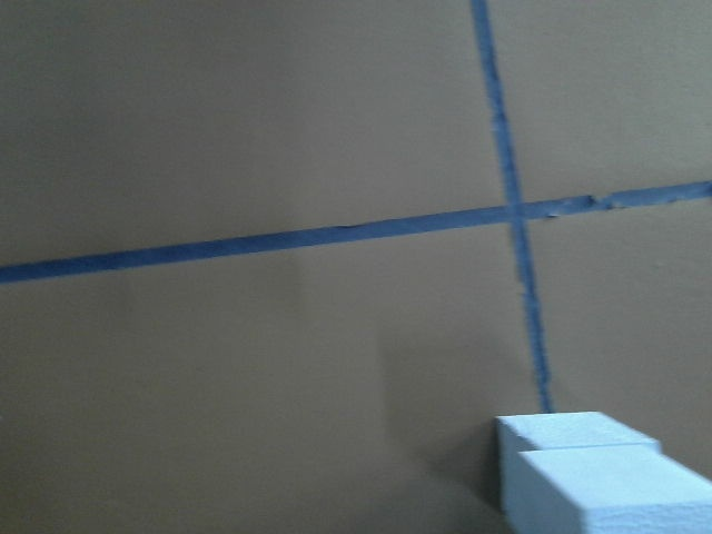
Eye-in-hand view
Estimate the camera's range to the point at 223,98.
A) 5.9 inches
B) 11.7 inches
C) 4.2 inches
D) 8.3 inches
B
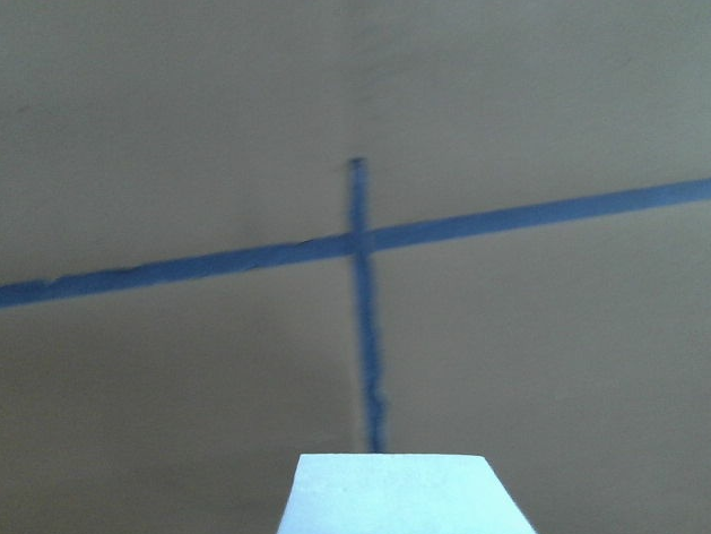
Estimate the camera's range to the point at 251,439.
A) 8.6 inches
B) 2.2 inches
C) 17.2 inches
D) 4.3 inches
A
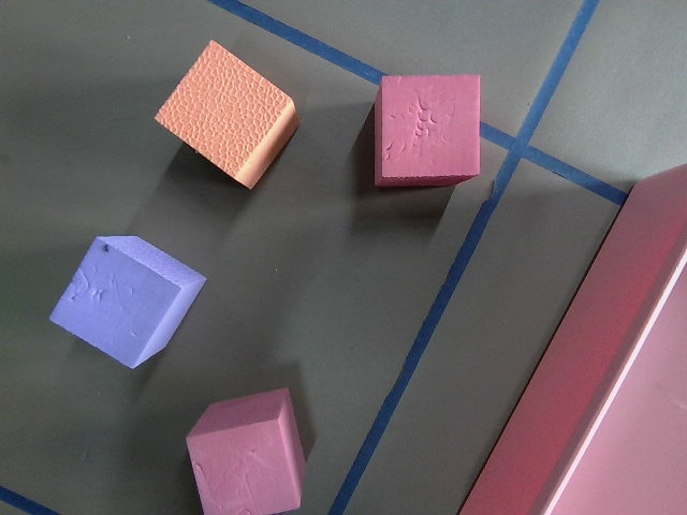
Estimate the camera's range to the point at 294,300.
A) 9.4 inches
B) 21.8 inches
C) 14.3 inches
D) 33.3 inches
C
